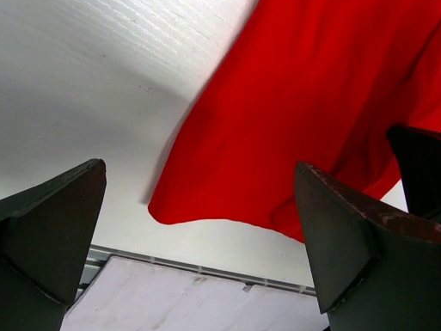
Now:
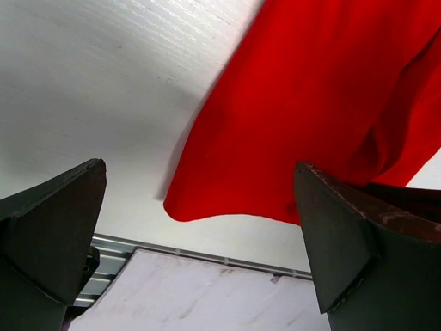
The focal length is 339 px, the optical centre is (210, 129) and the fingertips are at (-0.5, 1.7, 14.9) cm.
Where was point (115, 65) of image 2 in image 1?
[99, 73]
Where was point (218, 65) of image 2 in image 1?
[198, 76]
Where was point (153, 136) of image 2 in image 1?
[135, 141]
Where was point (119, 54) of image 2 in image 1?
[102, 63]
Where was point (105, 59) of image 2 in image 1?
[89, 67]
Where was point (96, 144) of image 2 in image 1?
[78, 148]
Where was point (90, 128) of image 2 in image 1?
[73, 132]
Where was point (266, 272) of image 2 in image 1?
[238, 280]
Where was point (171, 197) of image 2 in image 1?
[156, 200]
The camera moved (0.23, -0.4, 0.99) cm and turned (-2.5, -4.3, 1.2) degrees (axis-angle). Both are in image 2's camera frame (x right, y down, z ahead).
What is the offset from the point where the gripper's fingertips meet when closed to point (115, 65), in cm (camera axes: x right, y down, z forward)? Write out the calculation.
Match in image 1: (99, 73)
Lens distortion: small, but the parallax is too slight for a reliable depth
Depth ≈ 18.3 cm
Right of the camera = (x − centre x) × depth ÷ focal length = (115 − 210) × 18.3 ÷ 339 = -5.1 cm
Down from the camera = (y − centre y) × depth ÷ focal length = (65 − 129) × 18.3 ÷ 339 = -3.5 cm
From the fingertips = (right, down, depth) − fingertips = (-5.1, -3.5, 18.3) − (-0.5, 1.7, 14.9) = (-4.6, -5.2, 3.4) cm
Between the fingers? no
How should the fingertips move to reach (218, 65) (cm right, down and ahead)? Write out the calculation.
Match in image 1: (198, 76)
Lens distortion: small
Corrected for the turn = (198, 76) rotated by (2.5, 4.3, -1.2) degrees = (222, 61)
Parallax in x = 222 − 218 = 4 px, too small to triangulate
Depth ≈ 19.9 cm
Right of the camera = (x − centre x) × depth ÷ focal length = (218 − 210) × 19.9 ÷ 339 = 0.5 cm
Down from the camera = (y − centre y) × depth ÷ focal length = (65 − 129) × 19.9 ÷ 339 = -3.8 cm
From the fingertips = (right, down, depth) − fingertips = (0.5, -3.8, 19.9) − (-0.5, 1.7, 14.9) = (1.0, -5.5, 5.0) cm
Between the fingers? no
